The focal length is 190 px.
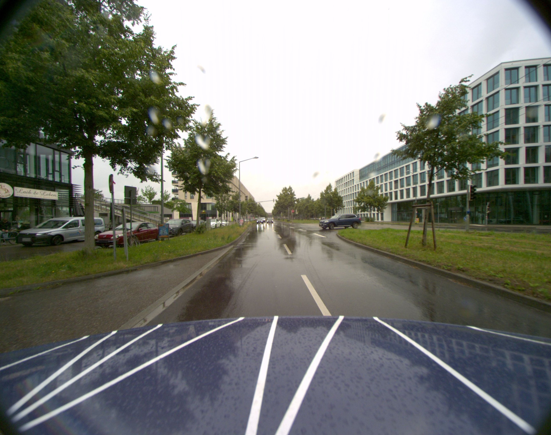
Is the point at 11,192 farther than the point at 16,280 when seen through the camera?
Yes

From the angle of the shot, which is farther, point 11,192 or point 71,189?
point 71,189

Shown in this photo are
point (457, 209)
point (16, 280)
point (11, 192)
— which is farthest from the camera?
point (457, 209)

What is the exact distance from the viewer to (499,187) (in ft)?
111

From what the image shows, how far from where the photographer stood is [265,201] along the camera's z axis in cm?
4901

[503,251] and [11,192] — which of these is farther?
[11,192]

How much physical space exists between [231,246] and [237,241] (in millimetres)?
1788

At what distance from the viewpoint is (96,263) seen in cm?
673

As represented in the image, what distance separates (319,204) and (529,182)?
41367mm

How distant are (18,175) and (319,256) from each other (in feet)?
77.2

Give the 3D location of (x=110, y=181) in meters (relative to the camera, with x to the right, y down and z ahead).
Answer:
(-5.46, -1.25, 6.34)

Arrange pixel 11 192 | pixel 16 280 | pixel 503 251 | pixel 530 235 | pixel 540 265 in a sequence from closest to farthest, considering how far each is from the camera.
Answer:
pixel 16 280
pixel 540 265
pixel 503 251
pixel 530 235
pixel 11 192

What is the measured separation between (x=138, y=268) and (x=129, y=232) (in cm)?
450

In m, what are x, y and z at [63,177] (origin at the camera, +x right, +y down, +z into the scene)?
(-20.22, -4.05, 18.40)

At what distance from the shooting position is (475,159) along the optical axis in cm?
572

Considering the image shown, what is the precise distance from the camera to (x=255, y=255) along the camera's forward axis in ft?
28.6

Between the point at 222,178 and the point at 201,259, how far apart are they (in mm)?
8344

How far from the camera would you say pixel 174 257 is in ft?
24.8

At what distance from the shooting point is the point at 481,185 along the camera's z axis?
121ft

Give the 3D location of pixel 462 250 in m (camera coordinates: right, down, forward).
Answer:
(8.10, 1.35, 8.41)

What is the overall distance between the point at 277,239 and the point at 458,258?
10328mm

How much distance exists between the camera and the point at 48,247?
1202 centimetres

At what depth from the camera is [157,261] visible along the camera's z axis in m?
6.84
